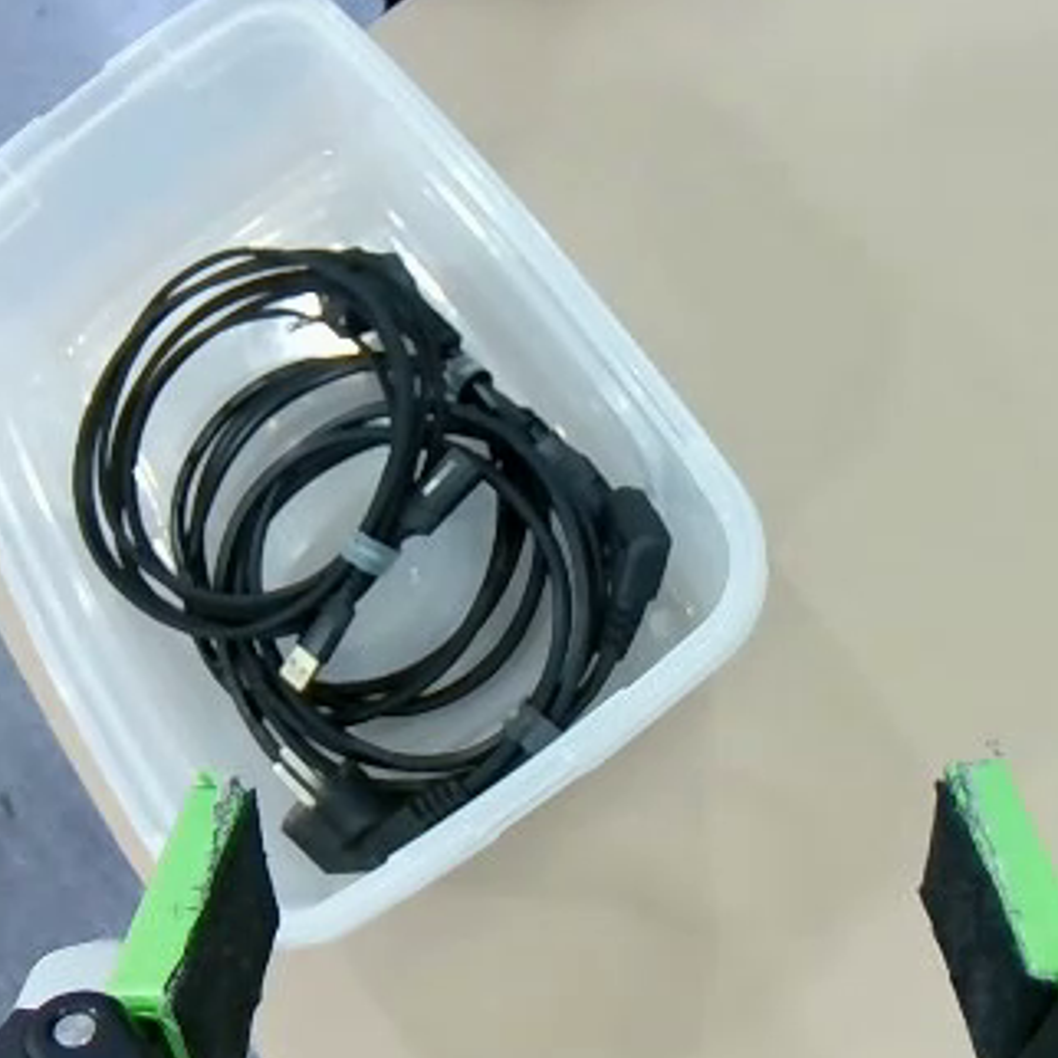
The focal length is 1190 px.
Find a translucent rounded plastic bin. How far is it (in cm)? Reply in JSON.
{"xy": [257, 123], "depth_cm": 49.0}
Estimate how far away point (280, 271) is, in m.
0.45
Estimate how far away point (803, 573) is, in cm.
44.9
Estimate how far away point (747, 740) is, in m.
0.43
